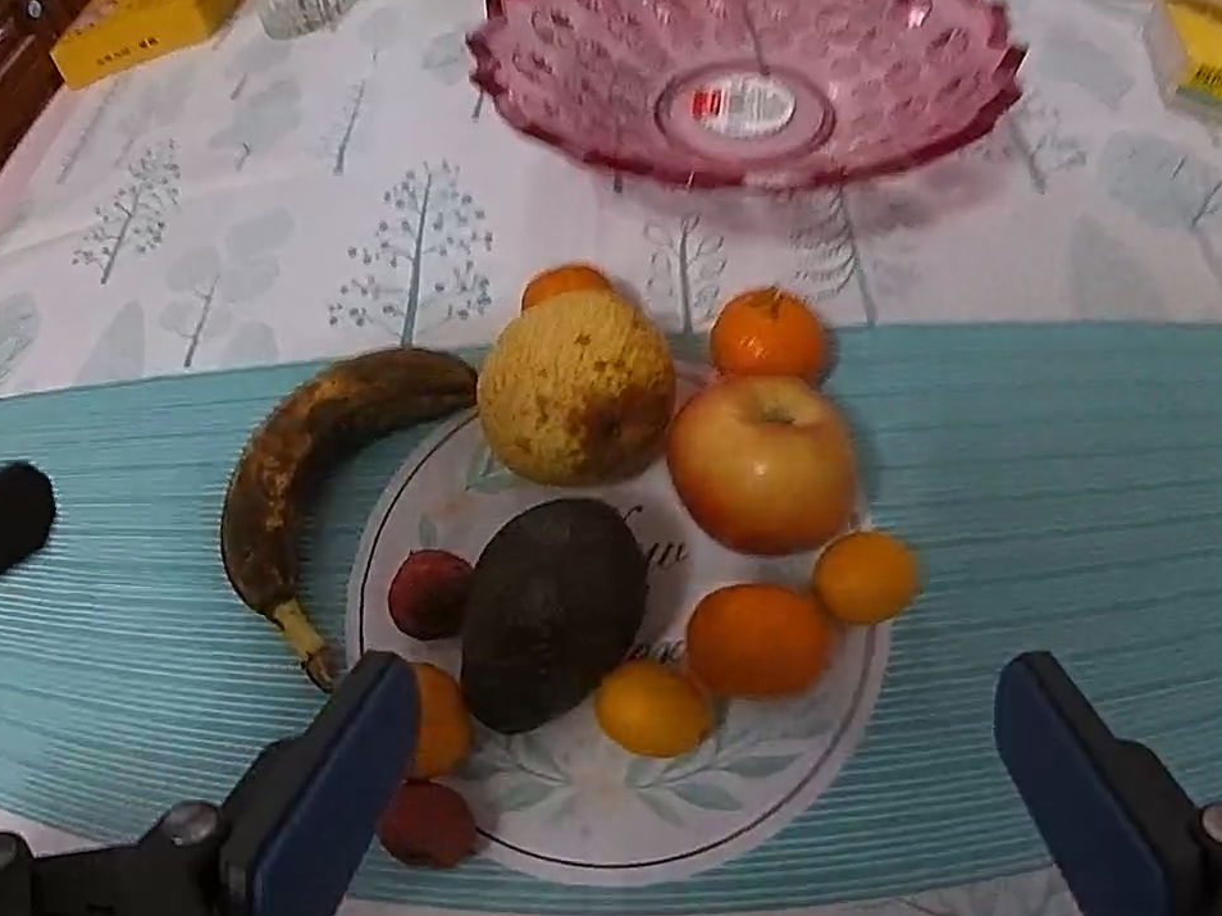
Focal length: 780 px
In a mirrored, selfie-style preview of this shot, which way from the apple at [757, 452] is the browned banana at [373, 395]: right or left?
right
Knock the browned banana at [373, 395] into the avocado at [559, 591]: which way does the avocado at [559, 591] go on camera, left or right?
right
A crop window is centered on the apple at [757, 452]. To re-center it on the avocado at [559, 591], which way should it slide, right or left?
left
